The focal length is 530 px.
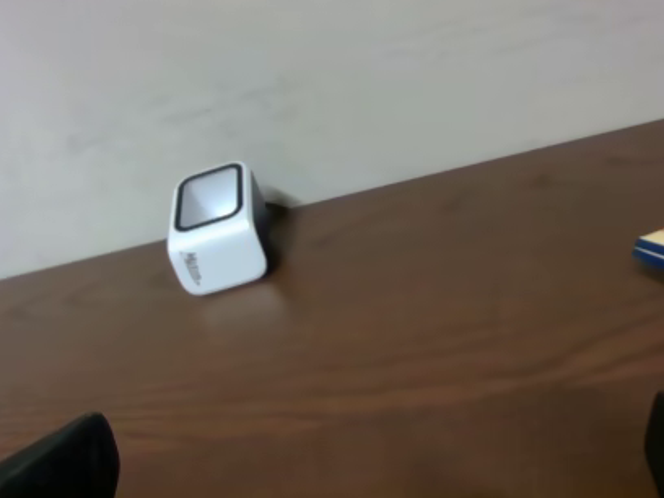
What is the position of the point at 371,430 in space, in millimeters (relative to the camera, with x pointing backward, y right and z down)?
(-320, 25, 111)

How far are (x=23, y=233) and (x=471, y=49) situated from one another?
610mm

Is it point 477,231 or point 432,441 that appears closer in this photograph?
point 432,441

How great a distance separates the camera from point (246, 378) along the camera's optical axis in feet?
1.319

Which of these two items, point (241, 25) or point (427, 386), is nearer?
point (427, 386)

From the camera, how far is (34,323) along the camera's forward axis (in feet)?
2.005

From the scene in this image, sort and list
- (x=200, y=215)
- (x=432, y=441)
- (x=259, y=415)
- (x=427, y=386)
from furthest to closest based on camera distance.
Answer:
(x=200, y=215)
(x=259, y=415)
(x=427, y=386)
(x=432, y=441)

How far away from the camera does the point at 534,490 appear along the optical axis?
9.92 inches

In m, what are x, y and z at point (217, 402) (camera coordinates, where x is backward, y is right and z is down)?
(-0.388, -0.083, 0.112)

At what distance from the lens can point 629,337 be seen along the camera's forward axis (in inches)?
12.27

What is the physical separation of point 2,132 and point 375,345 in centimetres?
54.1

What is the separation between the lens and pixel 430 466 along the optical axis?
0.284 meters

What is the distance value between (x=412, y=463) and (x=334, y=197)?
39.6 centimetres

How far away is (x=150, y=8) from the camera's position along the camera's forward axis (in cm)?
55.8

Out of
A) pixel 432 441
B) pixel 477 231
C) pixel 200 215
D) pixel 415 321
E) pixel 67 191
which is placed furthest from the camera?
pixel 67 191

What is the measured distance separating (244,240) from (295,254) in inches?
2.58

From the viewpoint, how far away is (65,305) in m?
0.627

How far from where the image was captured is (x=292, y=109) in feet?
1.941

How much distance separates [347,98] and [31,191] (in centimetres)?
42.0

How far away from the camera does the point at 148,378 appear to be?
0.444m

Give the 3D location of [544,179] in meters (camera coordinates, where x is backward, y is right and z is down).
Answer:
(-0.513, 0.212, -0.069)

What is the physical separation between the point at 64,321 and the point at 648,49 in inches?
26.58
